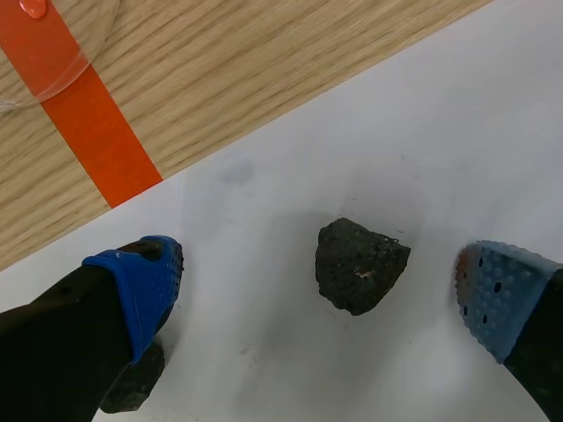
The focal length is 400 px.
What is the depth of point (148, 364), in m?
0.13
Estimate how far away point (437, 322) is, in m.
0.12
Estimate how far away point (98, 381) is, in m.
0.09
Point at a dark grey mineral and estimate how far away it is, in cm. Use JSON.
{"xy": [359, 262], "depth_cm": 10.1}
